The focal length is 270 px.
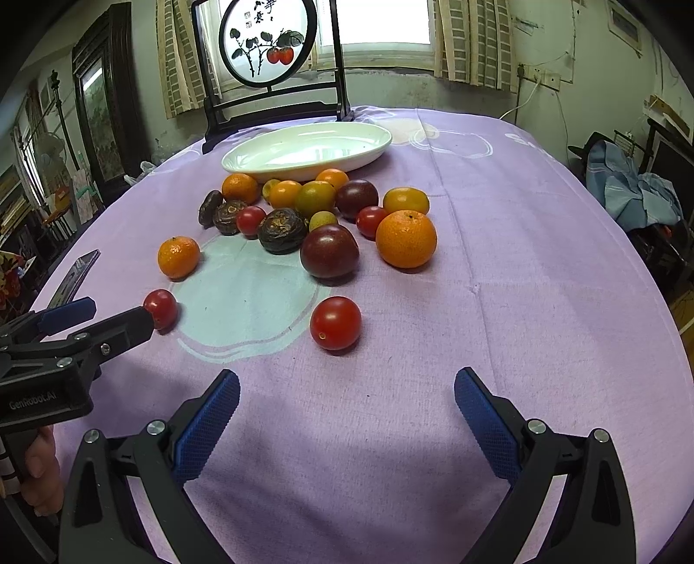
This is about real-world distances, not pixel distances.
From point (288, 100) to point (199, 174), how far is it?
35.33 inches

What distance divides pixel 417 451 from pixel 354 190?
205 millimetres

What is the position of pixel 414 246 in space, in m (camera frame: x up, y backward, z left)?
(0.034, -0.177, -0.045)

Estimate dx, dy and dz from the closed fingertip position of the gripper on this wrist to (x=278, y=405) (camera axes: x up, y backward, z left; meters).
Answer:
(-0.024, -0.004, 0.039)

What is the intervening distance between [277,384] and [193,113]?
5.137 feet

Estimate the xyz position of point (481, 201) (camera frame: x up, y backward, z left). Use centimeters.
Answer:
(10.3, -25.3, -14.5)

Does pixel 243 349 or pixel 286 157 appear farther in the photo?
pixel 286 157

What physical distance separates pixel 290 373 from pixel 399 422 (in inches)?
2.63

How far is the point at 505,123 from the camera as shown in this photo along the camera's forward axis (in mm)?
482

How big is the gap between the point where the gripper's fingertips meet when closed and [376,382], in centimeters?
2.0

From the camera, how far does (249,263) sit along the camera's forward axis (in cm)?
21.6

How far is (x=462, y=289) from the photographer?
0.582 ft

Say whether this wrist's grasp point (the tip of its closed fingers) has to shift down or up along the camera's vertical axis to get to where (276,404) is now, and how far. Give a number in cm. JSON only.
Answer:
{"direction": "down", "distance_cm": 2.3}

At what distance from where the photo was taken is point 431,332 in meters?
0.16

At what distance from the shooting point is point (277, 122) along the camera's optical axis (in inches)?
21.93

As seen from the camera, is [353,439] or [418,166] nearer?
[353,439]

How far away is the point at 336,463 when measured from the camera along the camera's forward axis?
111mm

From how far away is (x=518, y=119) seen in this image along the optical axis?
799 millimetres

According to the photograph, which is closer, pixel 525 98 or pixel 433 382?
pixel 433 382

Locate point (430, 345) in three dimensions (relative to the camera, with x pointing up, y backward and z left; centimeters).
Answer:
(-3.0, -15.0, -4.8)

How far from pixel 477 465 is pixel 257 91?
1426mm

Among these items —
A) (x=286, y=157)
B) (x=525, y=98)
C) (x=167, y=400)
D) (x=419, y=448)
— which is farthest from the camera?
(x=525, y=98)

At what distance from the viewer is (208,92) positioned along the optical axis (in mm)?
456

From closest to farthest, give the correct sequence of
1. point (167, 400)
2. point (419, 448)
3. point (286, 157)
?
point (419, 448), point (167, 400), point (286, 157)

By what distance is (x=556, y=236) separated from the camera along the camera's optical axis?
0.21m

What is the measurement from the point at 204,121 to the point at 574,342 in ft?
5.28

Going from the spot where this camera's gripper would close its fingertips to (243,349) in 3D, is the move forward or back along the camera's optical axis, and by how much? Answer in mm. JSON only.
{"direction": "forward", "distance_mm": 29}
